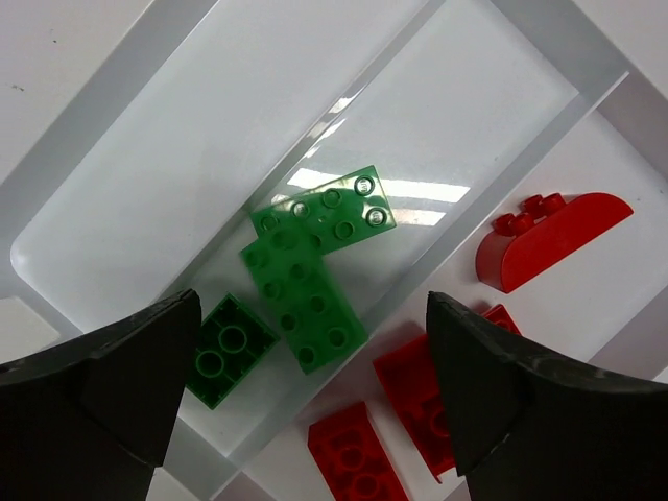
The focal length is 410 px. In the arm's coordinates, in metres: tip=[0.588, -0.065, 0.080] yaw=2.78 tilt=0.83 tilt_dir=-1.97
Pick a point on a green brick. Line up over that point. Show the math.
Green brick: at (318, 323)
Where the gripper would land: (312, 288)
Gap right in the picture ≈ 0.003 m
Gap up in the picture ≈ -0.015 m
Picture right, in the arm's axes = (cos(yaw), sin(yaw)) = (cos(2.78), sin(2.78)) = (-0.935, 0.354)
Picture up, in the arm's axes = (-sin(yaw), cos(yaw)) = (-0.354, -0.935)
Move = gap right · picture right + gap up · picture up = 0.003 · (-0.935, 0.354) + (-0.015) · (-0.354, -0.935) = (0.003, 0.015) m
Target = tip + move = (0.588, -0.065) + (0.003, 0.015) = (0.591, -0.050) m
Length of the move = √(0.003² + 0.015²) = 0.015 m
Lined up before moving (within 0.02 m)? 0.015 < 0.02, so yes
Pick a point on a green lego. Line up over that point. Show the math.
Green lego: at (233, 339)
Where the gripper would land: (312, 288)
Gap right in the picture ≈ -0.038 m
Gap up in the picture ≈ -0.025 m
Picture right, in the arm's axes = (cos(yaw), sin(yaw)) = (cos(2.78), sin(2.78)) = (-0.935, 0.354)
Picture up, in the arm's axes = (-sin(yaw), cos(yaw)) = (-0.354, -0.935)
Move = gap right · picture right + gap up · picture up = -0.038 · (-0.935, 0.354) + (-0.025) · (-0.354, -0.935) = (0.044, 0.010) m
Target = tip + move = (0.588, -0.065) + (0.044, 0.010) = (0.632, -0.055) m
Length of the move = √(0.044² + 0.010²) = 0.045 m
Lined up before moving (within 0.02 m)? 0.045 ≥ 0.02, so no
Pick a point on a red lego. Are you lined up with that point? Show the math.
Red lego: at (527, 242)
Where the gripper would land: (312, 288)
Gap right in the picture ≈ 0.092 m
Gap up in the picture ≈ 0.021 m
Picture right, in the arm's axes = (cos(yaw), sin(yaw)) = (cos(2.78), sin(2.78)) = (-0.935, 0.354)
Picture up, in the arm's axes = (-sin(yaw), cos(yaw)) = (-0.354, -0.935)
Move = gap right · picture right + gap up · picture up = 0.092 · (-0.935, 0.354) + 0.021 · (-0.354, -0.935) = (-0.093, 0.013) m
Target = tip + move = (0.588, -0.065) + (-0.093, 0.013) = (0.495, -0.052) m
Length of the move = √((-0.093)² + 0.013²) = 0.094 m
Lined up (within 0.02 m)? 0.094 ≥ 0.02, so no
